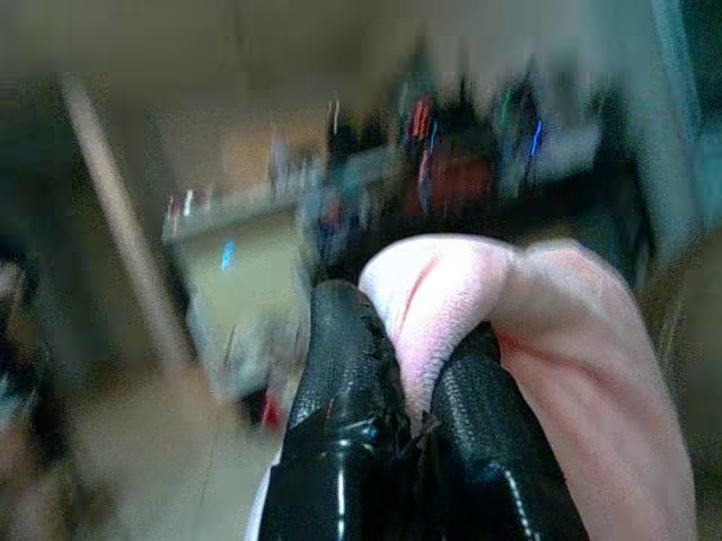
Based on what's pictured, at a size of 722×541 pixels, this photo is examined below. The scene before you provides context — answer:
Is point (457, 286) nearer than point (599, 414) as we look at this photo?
Yes

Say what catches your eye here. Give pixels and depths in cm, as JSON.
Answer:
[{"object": "pink pillow", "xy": [540, 339], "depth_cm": 9.8}]

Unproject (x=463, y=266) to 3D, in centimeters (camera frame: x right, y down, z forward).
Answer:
(1.7, 0.0, 7.9)

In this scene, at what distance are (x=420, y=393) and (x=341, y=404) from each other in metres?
0.013

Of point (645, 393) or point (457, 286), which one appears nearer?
point (457, 286)

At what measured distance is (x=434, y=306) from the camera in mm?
74

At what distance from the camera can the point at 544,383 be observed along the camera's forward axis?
0.101m

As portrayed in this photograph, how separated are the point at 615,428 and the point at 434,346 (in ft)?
0.188

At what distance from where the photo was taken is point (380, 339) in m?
0.070

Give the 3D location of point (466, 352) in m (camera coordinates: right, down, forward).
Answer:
(0.016, 0.013, 0.070)

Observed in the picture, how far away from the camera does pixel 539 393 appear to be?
10.0 cm

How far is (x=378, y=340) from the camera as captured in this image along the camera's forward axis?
0.226ft

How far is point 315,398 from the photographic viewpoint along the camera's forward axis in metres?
0.063

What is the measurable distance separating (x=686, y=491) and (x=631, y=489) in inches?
0.65

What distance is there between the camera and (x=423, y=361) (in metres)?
0.069

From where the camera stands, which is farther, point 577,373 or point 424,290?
point 577,373

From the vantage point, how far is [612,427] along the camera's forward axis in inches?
3.91
